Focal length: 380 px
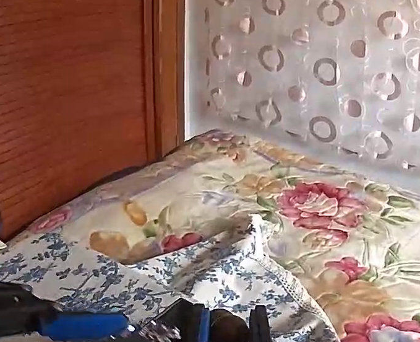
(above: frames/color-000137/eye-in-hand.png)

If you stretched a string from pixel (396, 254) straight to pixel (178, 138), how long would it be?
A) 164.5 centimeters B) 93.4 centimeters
A)
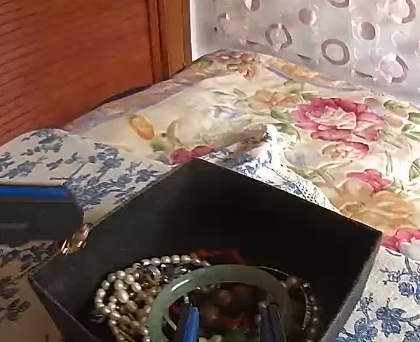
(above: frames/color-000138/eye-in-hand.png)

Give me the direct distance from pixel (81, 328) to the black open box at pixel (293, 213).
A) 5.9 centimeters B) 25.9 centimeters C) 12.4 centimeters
C)
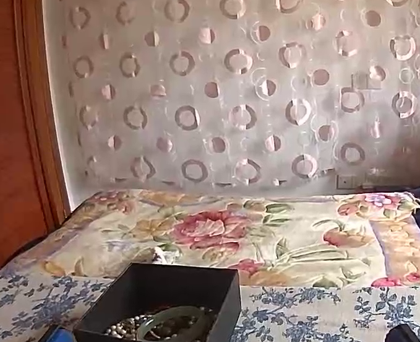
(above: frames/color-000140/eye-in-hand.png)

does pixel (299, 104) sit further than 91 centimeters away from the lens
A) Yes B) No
A)
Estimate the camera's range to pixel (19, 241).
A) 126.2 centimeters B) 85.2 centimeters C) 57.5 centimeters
A)
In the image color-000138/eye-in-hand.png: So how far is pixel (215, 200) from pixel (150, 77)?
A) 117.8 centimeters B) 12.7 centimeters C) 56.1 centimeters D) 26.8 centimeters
A)
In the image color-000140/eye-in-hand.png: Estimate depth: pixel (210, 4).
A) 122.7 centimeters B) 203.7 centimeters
B)
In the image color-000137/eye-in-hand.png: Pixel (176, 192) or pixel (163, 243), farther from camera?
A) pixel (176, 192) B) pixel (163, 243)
A)
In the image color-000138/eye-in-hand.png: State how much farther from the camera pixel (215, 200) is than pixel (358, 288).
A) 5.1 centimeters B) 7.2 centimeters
B)
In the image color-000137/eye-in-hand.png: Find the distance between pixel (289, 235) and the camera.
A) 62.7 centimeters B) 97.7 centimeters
B)
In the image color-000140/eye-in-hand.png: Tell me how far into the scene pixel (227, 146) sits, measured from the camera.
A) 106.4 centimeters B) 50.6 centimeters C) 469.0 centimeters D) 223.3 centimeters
D)
